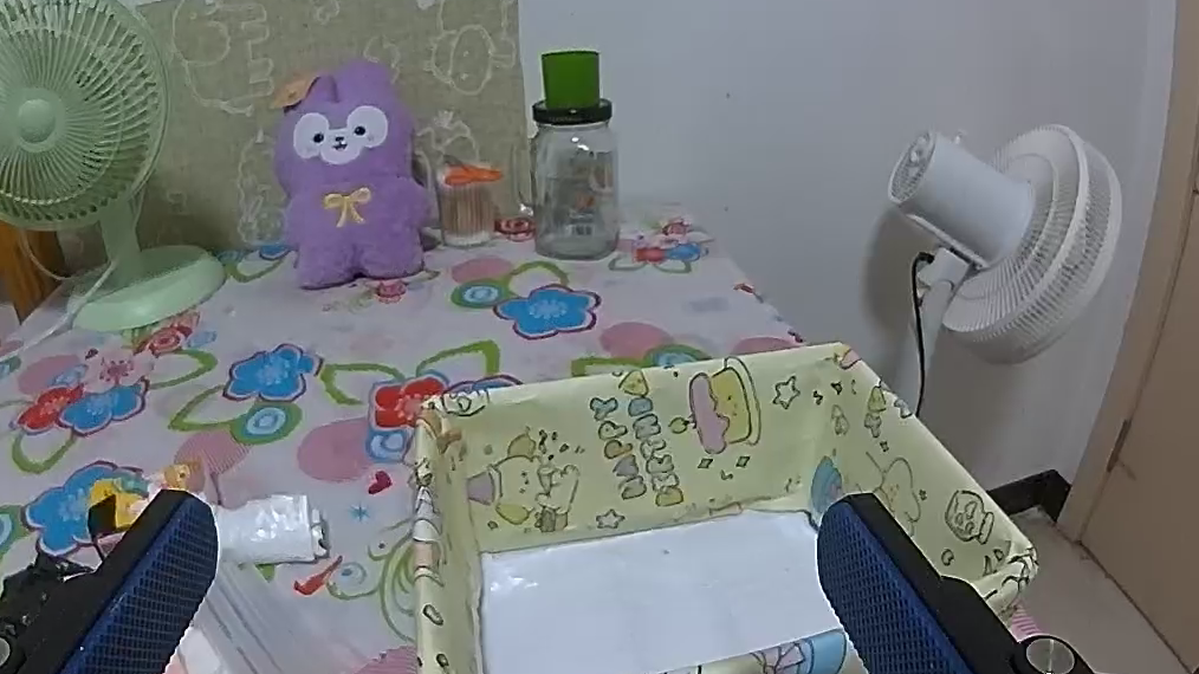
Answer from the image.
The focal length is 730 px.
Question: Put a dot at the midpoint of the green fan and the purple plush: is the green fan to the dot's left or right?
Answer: Left.

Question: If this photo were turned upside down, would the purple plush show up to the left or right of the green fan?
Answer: Left.

